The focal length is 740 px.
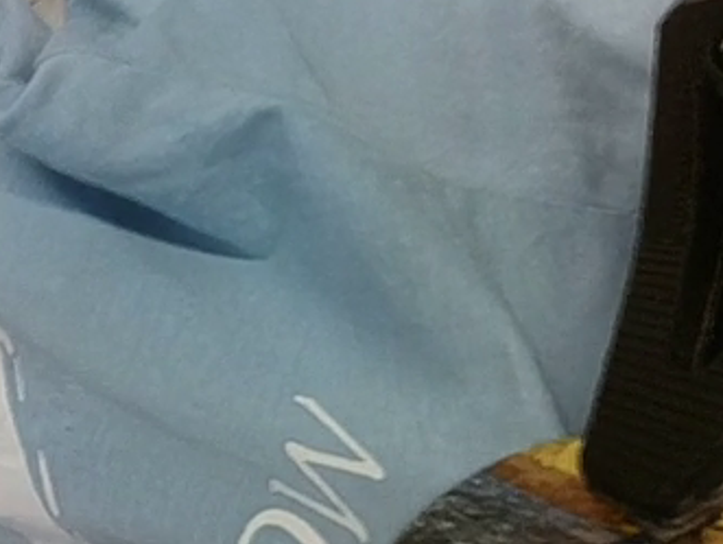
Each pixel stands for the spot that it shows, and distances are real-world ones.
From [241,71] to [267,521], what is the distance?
0.083 metres

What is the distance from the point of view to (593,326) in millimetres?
136

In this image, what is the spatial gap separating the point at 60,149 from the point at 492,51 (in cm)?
9.5

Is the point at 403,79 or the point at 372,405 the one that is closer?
the point at 372,405

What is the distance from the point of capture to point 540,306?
0.448ft

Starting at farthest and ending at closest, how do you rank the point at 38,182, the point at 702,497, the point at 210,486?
the point at 38,182 > the point at 210,486 > the point at 702,497

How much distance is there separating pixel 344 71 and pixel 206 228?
4.9cm

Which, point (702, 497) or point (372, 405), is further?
point (372, 405)

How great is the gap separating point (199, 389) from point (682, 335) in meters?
0.077

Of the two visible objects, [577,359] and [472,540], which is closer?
[472,540]

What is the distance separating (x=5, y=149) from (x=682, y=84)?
0.417ft

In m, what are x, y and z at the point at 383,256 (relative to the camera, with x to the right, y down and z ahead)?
(0.004, -0.003, 0.134)

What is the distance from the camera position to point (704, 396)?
70mm

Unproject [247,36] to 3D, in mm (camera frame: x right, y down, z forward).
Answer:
(-24, -48, 145)

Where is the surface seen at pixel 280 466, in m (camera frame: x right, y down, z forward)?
(-0.013, 0.032, 0.117)

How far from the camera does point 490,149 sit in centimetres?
14.9

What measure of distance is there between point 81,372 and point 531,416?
79mm

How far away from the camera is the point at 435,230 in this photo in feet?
0.458

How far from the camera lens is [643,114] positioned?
0.156 metres

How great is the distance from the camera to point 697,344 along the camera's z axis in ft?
0.257

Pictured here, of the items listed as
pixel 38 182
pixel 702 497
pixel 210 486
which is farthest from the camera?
pixel 38 182

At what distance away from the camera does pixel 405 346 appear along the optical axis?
0.130m

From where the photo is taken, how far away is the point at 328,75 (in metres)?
0.152
